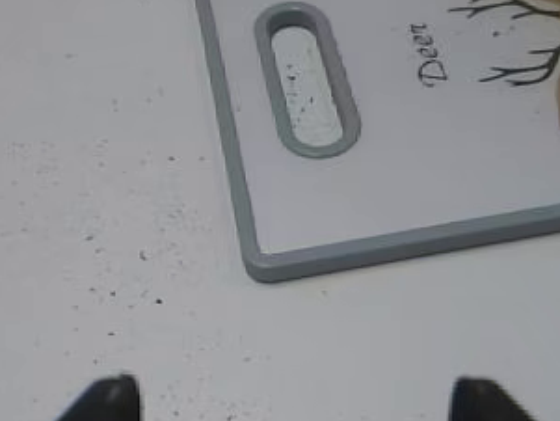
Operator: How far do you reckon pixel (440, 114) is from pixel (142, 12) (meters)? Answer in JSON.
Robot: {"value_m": 0.177}
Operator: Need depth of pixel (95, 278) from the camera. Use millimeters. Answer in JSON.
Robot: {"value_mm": 404}
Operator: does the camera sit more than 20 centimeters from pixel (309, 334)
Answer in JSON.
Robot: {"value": true}
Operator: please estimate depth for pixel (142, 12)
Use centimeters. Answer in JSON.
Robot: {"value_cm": 50.6}
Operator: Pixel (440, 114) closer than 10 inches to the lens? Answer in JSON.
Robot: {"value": false}
